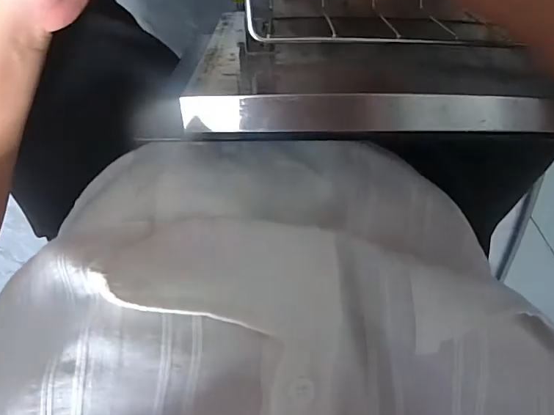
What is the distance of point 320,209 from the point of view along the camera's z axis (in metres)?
0.246

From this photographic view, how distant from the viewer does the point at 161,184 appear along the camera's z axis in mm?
242

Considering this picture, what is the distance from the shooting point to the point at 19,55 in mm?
221

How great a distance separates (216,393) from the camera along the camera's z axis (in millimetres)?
155

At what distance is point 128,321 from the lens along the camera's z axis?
143mm

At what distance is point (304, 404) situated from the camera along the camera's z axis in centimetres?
16.3
